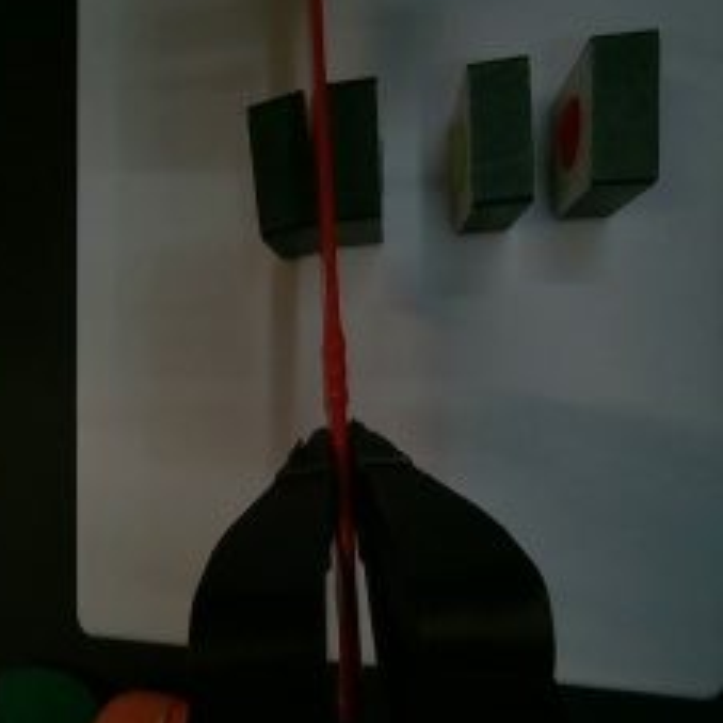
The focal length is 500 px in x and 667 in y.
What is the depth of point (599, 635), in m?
0.198
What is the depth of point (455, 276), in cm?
20.4
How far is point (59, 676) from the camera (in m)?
0.227
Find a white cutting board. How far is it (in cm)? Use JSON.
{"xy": [564, 382], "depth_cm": 19.9}
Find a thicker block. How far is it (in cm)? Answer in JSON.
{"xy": [609, 107], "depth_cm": 16.2}
